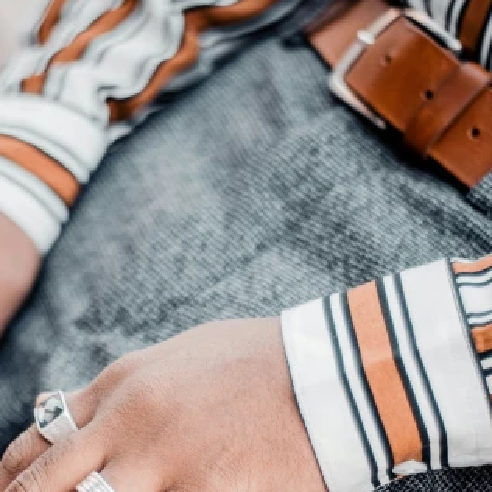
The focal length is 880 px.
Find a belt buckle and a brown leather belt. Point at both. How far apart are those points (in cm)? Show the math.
Belt buckle: pixel (371, 39), depth: about 42.2 cm
Brown leather belt: pixel (450, 109), depth: about 39.5 cm
Offset across the image: about 5.0 cm
Depth offset = 42.2 - 39.5 = 2.7 cm
Total distance = sqrt(offset across the image^2 + depth offset^2) = sqrt(5.0^2 + 2.7^2) = 5.7 cm
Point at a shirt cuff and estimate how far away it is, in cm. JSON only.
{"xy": [388, 380], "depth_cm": 32.9}
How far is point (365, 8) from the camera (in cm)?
45.3
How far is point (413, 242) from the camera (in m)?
0.38
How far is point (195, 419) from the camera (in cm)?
33.0
